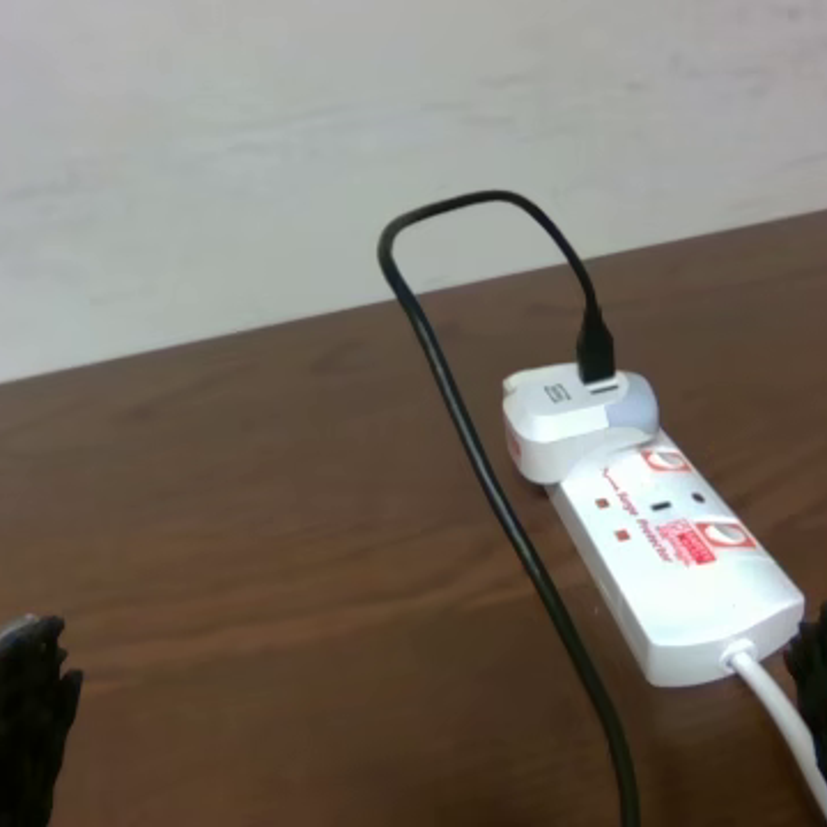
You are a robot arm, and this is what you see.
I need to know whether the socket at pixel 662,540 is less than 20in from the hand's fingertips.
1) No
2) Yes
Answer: 2
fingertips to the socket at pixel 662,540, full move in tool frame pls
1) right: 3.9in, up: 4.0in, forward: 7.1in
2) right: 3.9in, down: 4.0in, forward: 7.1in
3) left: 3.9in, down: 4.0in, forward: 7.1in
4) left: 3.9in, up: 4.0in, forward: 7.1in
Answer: 2
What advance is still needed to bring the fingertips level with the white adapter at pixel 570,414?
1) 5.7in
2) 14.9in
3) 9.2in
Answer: 3
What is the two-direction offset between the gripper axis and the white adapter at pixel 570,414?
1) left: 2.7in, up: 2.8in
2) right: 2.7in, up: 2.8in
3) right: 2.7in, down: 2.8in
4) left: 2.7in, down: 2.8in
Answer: 3
